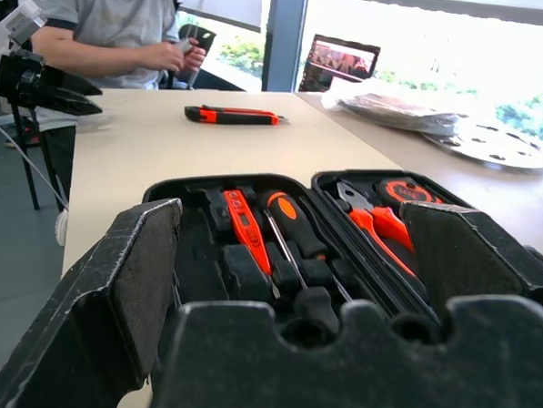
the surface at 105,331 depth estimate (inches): 2.3
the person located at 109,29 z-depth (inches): 35.8
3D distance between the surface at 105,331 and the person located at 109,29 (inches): 41.1
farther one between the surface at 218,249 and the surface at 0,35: surface at 0,35
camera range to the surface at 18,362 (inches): 2.1
